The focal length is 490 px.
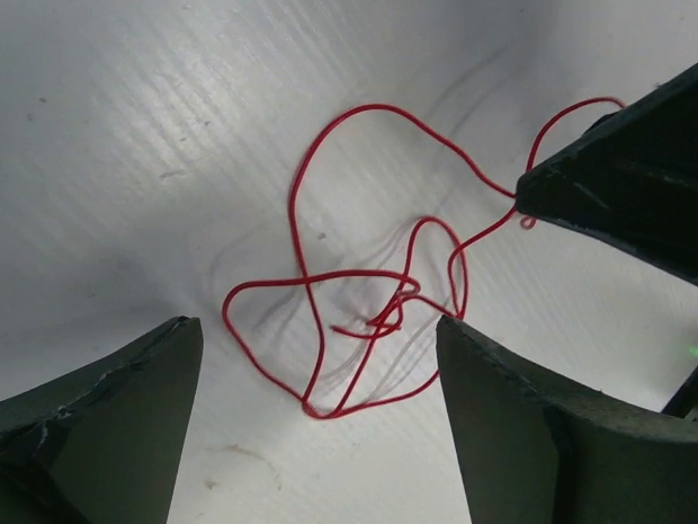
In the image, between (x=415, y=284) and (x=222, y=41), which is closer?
(x=222, y=41)

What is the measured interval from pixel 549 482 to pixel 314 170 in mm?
121

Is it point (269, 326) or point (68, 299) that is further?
point (269, 326)

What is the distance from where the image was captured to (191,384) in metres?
0.14

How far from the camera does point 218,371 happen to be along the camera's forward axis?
0.553 ft

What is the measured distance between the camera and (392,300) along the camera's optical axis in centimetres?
19.8

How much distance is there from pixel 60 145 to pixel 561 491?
0.14m

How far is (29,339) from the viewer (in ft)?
0.45

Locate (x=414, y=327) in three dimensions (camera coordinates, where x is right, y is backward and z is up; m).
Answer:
(0.028, -0.208, -0.028)

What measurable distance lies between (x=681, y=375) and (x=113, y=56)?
0.39 meters

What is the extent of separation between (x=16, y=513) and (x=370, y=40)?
15.9 centimetres

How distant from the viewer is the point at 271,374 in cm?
18.0

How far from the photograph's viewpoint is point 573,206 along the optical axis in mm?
154

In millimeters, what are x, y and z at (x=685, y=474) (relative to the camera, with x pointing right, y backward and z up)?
(33, -48, -21)

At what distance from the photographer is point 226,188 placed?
0.15m

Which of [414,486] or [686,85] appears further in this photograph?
[414,486]

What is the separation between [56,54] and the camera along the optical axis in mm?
123
